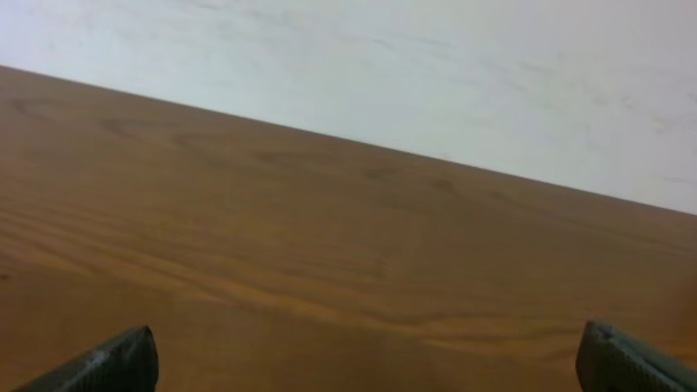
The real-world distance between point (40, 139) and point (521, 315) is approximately 50.6 centimeters.
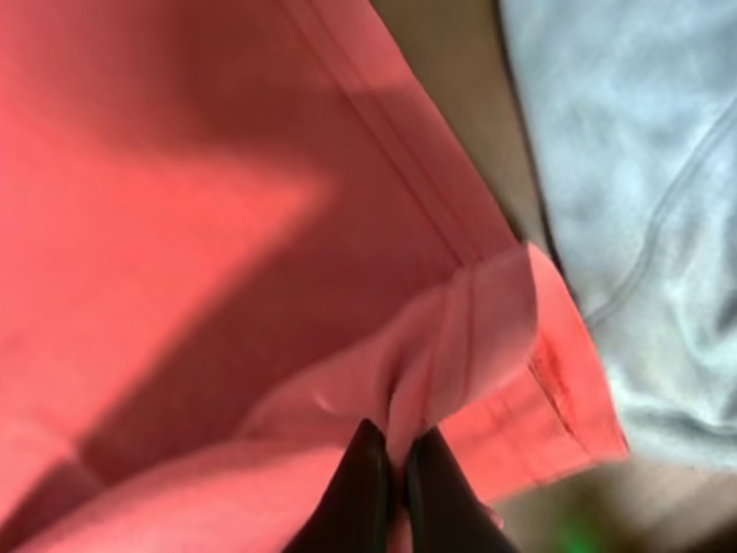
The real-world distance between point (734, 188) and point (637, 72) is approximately 4.2 centimeters.
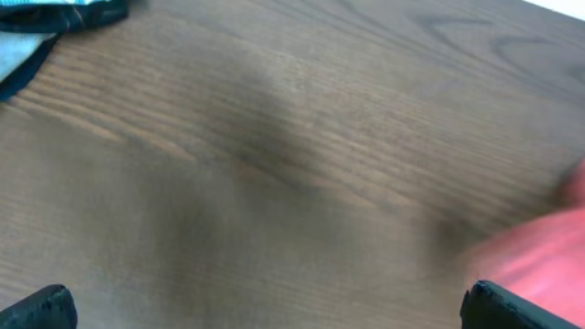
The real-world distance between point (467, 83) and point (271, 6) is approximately 22.9 centimeters.
